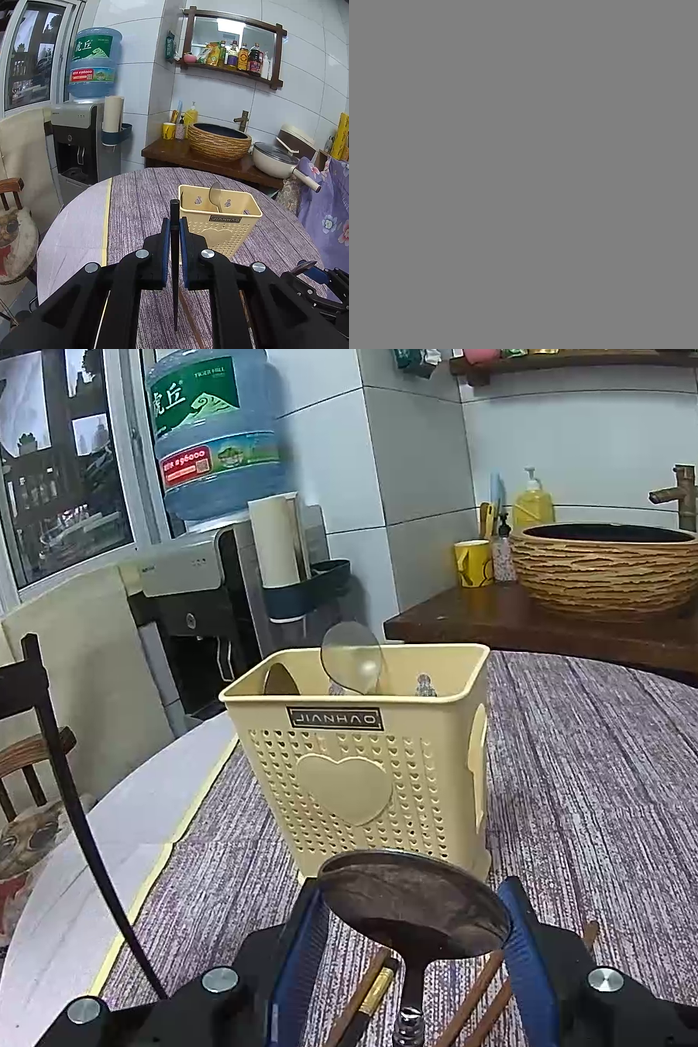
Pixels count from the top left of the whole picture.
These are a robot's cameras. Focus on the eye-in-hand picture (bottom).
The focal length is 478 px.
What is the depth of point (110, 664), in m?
0.887
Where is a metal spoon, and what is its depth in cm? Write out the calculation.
Pixel: (352, 659)
Edges: (320, 650), (383, 662)
Apparent span = sqrt((383 - 320)^2 + (662 - 650)^2) = 64 px
Physical span: about 3.7 cm
Depth = focal length * physical span / apparent span = 478 * 3.7 / 64 = 27.6 cm
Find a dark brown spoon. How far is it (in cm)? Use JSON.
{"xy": [414, 911], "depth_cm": 10.5}
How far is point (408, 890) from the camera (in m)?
0.104
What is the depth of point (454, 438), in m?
0.960
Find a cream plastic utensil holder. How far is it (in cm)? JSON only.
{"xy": [368, 764], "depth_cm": 24.3}
